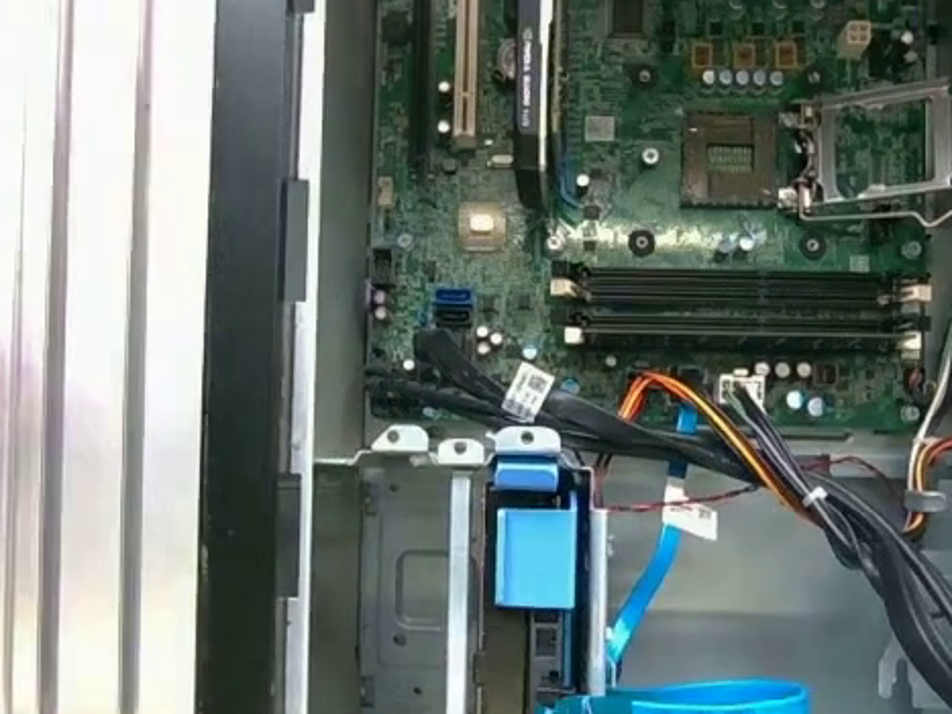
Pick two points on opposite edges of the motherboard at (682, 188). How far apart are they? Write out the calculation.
Actual size ≈ 22.0 cm
Edges: (376, 179), (889, 195)
Size in pixels = √((889 − 376)² + (195 − 179)²) = 513 px
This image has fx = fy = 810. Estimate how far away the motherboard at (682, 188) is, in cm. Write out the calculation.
Distance = focal length × actual size ÷ size in pixels = 810 × 22.0 ÷ 513 = 34.7 cm
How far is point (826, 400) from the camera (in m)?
0.350
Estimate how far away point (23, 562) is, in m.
0.383
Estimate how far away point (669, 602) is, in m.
0.370
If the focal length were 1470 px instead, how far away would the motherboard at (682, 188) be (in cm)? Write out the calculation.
Distance = focal length × actual size ÷ size in pixels = 1470 × 22.0 ÷ 513 = 63.0 cm
